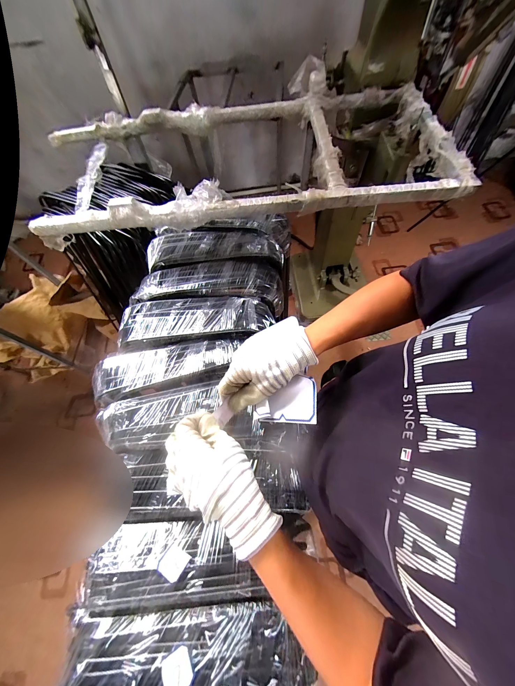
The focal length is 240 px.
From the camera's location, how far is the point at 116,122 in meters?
0.731

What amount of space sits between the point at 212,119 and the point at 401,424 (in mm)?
957

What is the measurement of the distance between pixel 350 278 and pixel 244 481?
1.477 metres

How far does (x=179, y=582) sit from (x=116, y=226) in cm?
67.2

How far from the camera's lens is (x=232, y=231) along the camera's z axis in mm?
639

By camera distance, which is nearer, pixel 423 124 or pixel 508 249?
pixel 508 249

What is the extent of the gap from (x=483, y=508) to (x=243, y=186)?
99.63 inches

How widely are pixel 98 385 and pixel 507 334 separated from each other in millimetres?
569

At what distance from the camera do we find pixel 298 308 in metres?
1.489

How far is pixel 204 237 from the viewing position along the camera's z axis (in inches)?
25.15

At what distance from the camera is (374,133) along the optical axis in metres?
0.780

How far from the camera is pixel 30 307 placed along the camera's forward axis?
118.8cm

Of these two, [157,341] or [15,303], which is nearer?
[157,341]

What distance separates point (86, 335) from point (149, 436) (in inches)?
55.87

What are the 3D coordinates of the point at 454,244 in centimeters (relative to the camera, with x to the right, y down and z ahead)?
(144.0, -72.2, 175.5)

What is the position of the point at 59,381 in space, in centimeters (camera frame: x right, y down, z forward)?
(-124.3, 24.3, 151.3)

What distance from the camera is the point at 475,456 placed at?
0.481 feet

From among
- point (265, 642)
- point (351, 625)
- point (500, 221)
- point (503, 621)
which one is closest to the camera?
point (503, 621)

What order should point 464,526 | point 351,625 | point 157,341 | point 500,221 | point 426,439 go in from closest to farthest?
point 464,526
point 426,439
point 351,625
point 157,341
point 500,221

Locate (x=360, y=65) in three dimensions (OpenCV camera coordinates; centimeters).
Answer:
(34.7, -93.8, 81.3)

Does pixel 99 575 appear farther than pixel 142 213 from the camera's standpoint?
No

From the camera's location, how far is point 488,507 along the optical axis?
0.129m

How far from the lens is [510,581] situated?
11.1 cm
